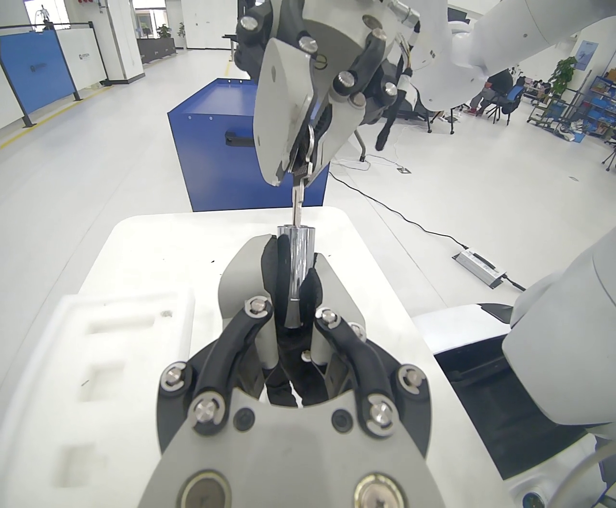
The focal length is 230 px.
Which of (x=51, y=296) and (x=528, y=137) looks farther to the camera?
(x=528, y=137)

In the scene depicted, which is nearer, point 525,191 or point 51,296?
point 51,296

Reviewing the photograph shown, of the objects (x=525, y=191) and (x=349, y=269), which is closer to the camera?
(x=349, y=269)

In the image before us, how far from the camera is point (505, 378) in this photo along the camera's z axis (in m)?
0.585

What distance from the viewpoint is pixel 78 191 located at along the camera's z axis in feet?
5.531

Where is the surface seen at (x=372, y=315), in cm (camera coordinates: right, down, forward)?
(14.2, 10.5, 41.8)

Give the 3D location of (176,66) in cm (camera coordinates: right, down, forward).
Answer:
(-290.3, -471.0, 536.1)

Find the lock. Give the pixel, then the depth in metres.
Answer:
(296,262), 0.110 metres

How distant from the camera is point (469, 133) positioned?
146.62 inches

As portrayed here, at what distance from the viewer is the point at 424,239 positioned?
1.602 m

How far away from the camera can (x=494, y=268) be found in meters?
1.329

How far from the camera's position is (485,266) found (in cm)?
134.2

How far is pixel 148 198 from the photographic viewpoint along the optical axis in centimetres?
167.7

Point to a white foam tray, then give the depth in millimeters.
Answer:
[121, 318], 350 millimeters

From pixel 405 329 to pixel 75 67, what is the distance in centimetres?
603.4

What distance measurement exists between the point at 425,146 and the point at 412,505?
383.7 centimetres

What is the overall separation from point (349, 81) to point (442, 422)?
40.3 centimetres

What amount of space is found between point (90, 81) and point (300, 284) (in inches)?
247.14

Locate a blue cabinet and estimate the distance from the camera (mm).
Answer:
[230,141], 554 mm

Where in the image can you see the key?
[299,201]

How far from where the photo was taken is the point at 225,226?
578 mm
